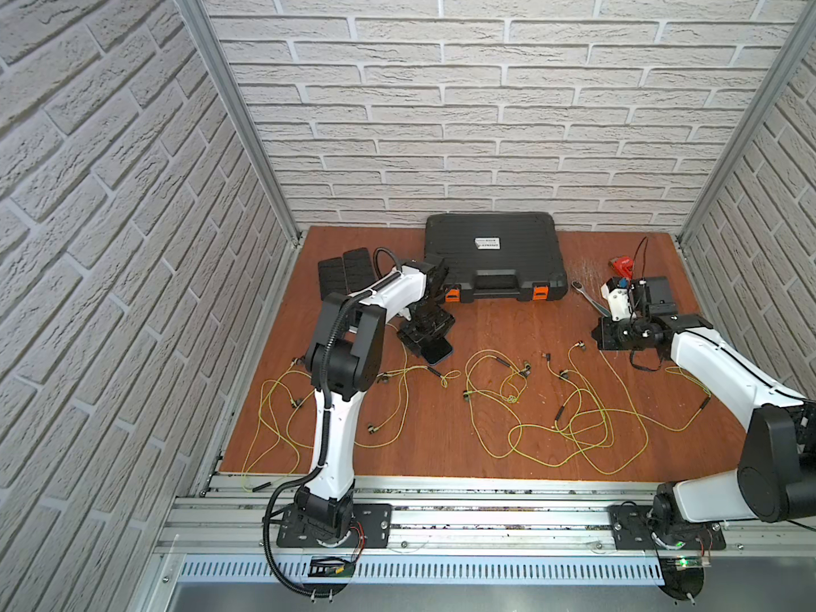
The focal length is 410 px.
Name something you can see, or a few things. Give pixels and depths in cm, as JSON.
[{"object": "black plastic tool case", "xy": [513, 251], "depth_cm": 109.9}, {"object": "purple-edged smartphone", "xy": [332, 280], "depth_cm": 111.2}]
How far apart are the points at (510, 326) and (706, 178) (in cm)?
67.3
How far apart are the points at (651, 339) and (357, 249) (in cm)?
83.3
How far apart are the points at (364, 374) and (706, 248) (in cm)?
105.0
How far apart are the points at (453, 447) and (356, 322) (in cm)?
39.2
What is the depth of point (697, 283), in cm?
119.8
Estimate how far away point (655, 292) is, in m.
0.709
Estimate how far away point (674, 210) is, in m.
1.206
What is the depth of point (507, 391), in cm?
92.3
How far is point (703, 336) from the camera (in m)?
0.587
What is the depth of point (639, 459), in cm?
84.1
